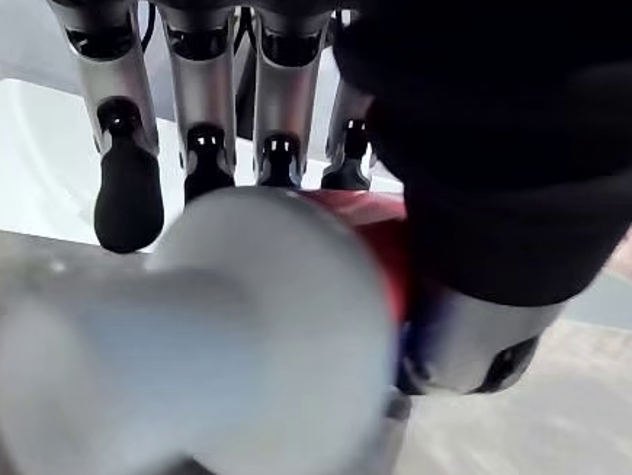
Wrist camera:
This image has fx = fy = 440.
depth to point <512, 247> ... 2.5 in
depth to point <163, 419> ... 2.5 in
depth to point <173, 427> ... 2.6 in
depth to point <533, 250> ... 2.5 in
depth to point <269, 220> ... 3.1 in
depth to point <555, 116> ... 2.1 in
